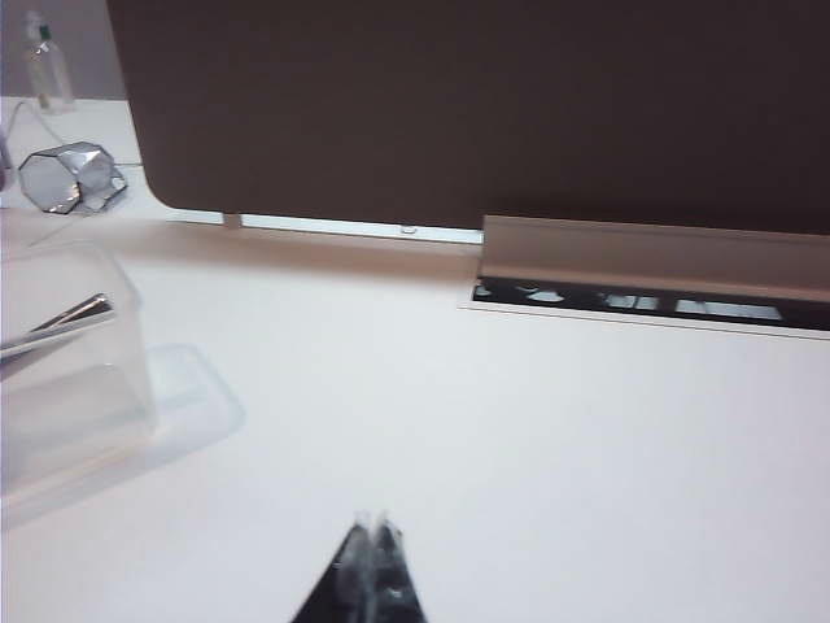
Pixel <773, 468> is 0.0 centimetres above the tabletop.
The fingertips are 19.4 centimetres off the tabletop.
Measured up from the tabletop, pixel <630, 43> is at 22.4 centimetres.
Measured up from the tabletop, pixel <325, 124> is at 13.6 centimetres.
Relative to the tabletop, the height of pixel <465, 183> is 8.2 centimetres.
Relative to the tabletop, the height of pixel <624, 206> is 6.9 centimetres.
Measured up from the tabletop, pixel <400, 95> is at 17.0 centimetres.
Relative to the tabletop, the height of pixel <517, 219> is 5.6 centimetres.
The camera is 27.3 centimetres above the tabletop.
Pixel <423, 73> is 19.3 centimetres above the tabletop.
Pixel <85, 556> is 0.0 centimetres above the tabletop.
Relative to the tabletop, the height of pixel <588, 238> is 4.1 centimetres.
